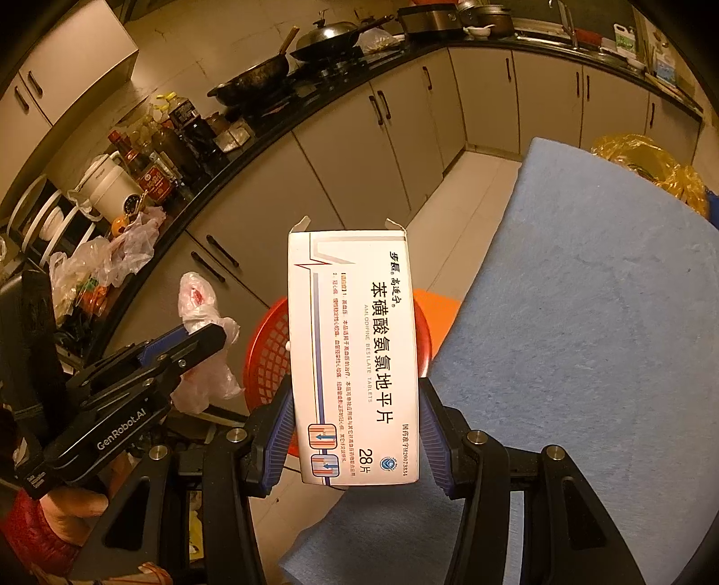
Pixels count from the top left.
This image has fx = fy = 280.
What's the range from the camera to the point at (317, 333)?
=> 10 centimetres
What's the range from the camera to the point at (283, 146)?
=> 64 centimetres
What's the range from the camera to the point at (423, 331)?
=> 24 centimetres
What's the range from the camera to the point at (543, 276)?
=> 23 centimetres
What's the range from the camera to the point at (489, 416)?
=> 19 centimetres
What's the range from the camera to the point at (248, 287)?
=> 76 centimetres
